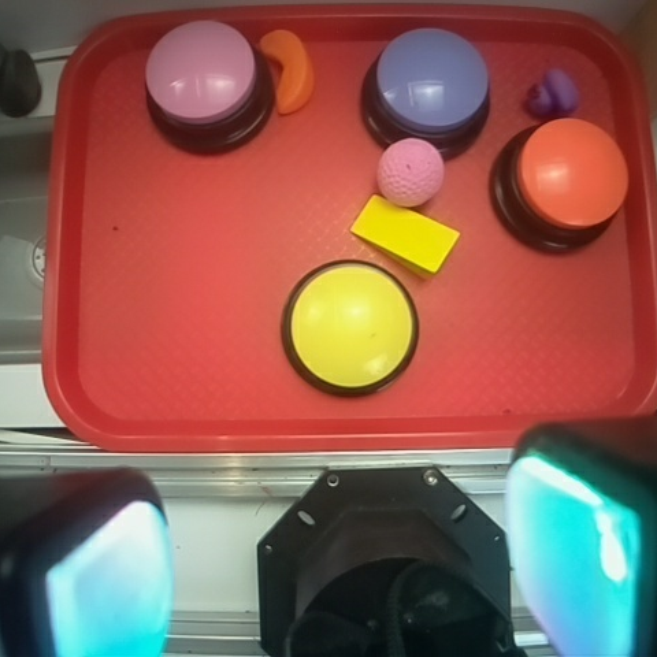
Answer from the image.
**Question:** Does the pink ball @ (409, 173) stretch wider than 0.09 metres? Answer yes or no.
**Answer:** no

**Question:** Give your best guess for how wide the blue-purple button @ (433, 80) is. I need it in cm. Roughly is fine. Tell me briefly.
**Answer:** Measured across, the blue-purple button @ (433, 80) comes to 8 centimetres.

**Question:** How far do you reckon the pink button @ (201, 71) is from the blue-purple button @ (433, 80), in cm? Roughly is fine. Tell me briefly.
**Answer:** The Euclidean distance from the pink button @ (201, 71) to the blue-purple button @ (433, 80) measures 15 centimetres.

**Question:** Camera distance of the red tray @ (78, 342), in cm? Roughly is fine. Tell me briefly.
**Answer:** Along the camera's viewing axis, the red tray @ (78, 342) is 29 centimetres out.

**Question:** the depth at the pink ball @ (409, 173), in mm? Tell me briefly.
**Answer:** The distance between the lens and the pink ball @ (409, 173) is 268 millimetres.

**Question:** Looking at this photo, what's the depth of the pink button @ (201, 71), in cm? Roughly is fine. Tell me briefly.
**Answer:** Relative to the camera, the pink button @ (201, 71) sits at a depth of 28 centimetres.

